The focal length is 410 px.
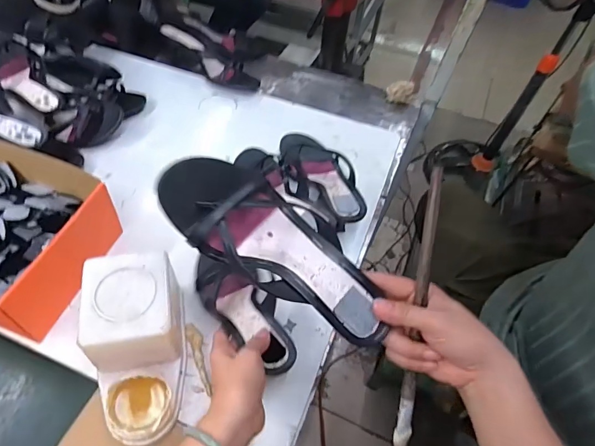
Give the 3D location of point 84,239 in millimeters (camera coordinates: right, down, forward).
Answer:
(-280, 21, 520)

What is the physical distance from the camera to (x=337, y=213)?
0.597 m

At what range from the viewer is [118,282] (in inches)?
17.50

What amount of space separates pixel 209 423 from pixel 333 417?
3.079ft

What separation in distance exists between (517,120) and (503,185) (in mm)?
551

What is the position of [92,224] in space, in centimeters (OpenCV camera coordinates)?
(-27.1, 0.2, 52.5)

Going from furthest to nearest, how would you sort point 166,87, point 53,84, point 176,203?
point 166,87
point 53,84
point 176,203

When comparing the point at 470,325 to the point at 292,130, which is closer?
the point at 470,325

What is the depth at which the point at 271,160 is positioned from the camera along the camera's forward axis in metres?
0.695

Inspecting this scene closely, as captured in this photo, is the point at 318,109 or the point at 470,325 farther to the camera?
the point at 318,109

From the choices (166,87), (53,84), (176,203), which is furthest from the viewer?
(166,87)

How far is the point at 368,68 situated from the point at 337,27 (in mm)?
1203

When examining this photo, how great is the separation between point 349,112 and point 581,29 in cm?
91.6

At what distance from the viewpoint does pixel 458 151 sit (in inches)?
76.12

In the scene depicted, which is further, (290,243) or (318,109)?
(318,109)

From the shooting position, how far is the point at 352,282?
38.7cm

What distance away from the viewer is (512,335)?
0.577m

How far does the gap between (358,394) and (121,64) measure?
104.9cm

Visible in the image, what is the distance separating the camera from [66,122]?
693mm

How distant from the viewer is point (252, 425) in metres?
0.381

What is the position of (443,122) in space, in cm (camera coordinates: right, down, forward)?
(63.2, -44.2, 188.1)

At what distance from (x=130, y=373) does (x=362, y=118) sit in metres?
0.639

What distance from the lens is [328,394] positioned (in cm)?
124.3
